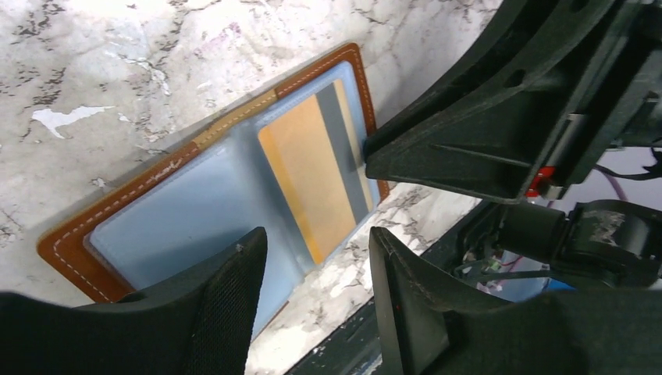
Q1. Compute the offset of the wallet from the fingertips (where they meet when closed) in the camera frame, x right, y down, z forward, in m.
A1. -0.022, -0.027, 0.001

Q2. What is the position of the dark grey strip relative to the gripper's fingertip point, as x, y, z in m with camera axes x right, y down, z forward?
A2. 0.004, -0.064, 0.014

